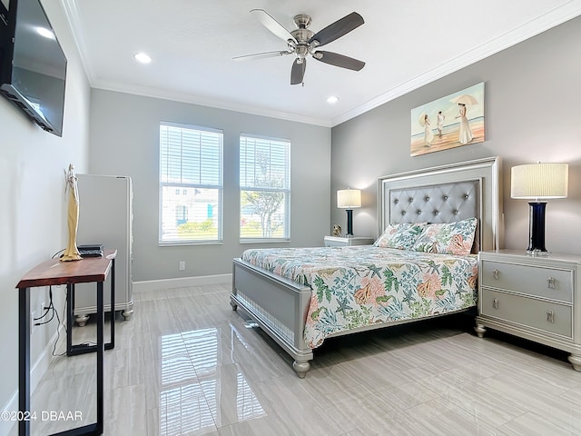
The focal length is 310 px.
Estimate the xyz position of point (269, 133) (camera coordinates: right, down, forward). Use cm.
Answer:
(-36, -140, 515)

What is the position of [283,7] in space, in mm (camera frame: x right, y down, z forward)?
(-57, -1749, 2566)

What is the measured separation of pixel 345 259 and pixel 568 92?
232 cm

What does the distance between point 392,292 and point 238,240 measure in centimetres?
300

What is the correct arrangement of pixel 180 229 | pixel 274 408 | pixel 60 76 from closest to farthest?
pixel 274 408 < pixel 60 76 < pixel 180 229

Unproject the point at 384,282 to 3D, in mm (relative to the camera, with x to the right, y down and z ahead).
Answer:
(718, 489, 2355)

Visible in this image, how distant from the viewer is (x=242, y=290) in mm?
3164

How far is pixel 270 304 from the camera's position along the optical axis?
248 cm

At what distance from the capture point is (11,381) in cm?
154

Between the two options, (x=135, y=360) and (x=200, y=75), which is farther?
(x=200, y=75)

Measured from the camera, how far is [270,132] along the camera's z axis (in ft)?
16.9

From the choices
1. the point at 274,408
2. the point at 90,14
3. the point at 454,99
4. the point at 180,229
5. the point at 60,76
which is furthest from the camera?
the point at 180,229

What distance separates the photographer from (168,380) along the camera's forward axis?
1964mm

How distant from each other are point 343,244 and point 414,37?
8.87 ft

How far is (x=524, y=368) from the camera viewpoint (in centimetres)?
213

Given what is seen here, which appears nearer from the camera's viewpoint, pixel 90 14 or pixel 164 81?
pixel 90 14

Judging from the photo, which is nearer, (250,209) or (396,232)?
(396,232)

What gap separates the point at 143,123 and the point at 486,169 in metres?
4.25

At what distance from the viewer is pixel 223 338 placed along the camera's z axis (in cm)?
265

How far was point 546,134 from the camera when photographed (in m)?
2.70

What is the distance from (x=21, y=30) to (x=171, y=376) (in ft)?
6.67

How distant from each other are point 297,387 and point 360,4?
2.91 meters

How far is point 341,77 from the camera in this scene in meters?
3.87
